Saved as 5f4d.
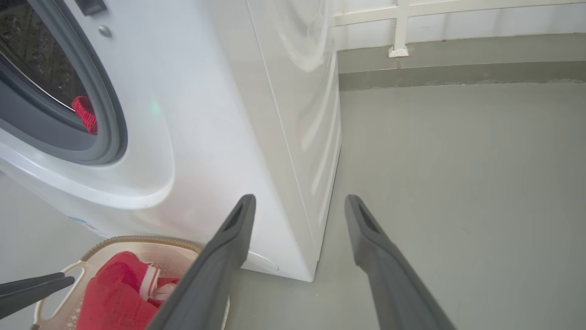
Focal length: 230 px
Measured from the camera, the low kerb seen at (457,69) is 70.0 centimeters away.
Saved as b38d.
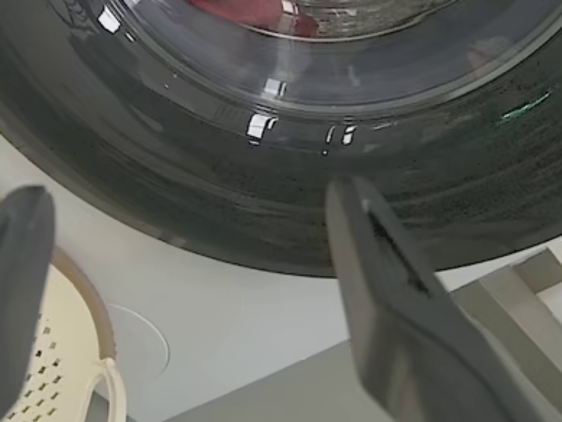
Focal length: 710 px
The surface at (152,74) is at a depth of 38.3 centimeters.
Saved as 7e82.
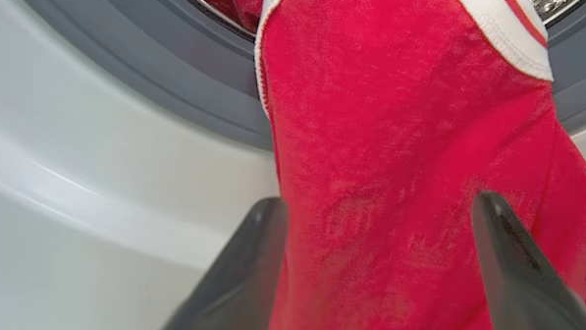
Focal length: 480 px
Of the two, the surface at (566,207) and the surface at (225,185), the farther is the surface at (225,185).
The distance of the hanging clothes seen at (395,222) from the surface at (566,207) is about 7.8 centimeters.
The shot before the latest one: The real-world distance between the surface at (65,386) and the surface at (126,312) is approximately 7.5 centimeters.
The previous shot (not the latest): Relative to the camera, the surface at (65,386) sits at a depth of 49.0 centimeters.
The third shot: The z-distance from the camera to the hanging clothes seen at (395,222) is 20.1 centimeters.
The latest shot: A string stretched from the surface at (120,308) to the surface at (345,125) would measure 20.3 centimeters.
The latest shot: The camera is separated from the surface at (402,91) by 16.3 centimeters.
